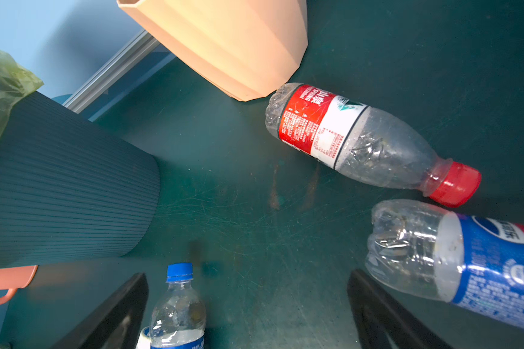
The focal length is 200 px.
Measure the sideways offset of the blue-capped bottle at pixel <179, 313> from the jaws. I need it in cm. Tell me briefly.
6.3 cm to the left, roughly.

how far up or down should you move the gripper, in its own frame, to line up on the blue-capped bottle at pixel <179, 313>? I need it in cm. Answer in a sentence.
Nudge it 13.9 cm down.

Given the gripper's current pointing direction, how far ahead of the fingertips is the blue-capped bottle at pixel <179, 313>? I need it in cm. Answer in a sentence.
I'd say 6.7 cm.

